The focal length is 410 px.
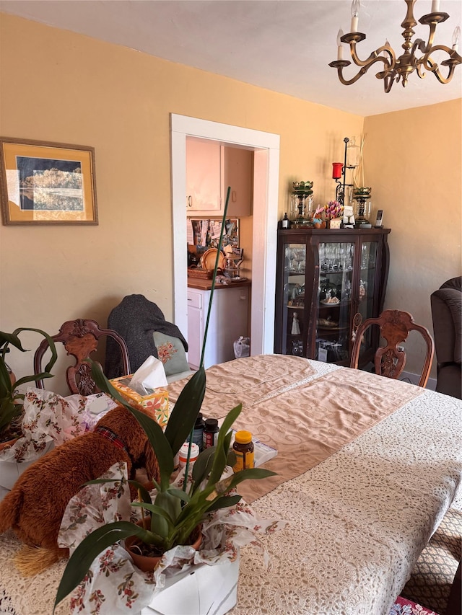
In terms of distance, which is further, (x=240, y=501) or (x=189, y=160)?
(x=189, y=160)

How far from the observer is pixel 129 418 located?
86cm

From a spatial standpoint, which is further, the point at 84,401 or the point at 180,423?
the point at 84,401

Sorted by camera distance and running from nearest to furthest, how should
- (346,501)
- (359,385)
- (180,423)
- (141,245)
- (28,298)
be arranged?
1. (180,423)
2. (346,501)
3. (359,385)
4. (28,298)
5. (141,245)

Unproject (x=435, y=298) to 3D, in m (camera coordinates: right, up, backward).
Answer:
(1.28, 0.05, -2.57)

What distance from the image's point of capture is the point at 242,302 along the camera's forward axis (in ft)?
12.2

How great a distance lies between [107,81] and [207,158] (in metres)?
1.44

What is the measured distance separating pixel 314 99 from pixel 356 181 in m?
0.91

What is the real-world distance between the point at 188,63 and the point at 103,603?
2.62m

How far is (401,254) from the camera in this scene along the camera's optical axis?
3629mm

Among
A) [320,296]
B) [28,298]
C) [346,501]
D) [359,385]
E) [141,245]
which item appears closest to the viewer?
[346,501]

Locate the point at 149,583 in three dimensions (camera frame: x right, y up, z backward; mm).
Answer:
(-108, -363, -539)

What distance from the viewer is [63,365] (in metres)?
2.21

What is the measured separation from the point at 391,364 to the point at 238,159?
2240mm

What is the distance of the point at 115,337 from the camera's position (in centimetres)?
183

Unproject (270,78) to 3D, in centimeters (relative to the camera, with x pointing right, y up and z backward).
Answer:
(26, 148, -266)

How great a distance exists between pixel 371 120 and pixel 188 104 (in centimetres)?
191

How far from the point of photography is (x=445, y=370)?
252cm

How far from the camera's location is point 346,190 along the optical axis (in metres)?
3.71

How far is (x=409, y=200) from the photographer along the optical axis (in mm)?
3506

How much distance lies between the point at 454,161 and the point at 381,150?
25.0 inches

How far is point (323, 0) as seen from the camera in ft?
5.58
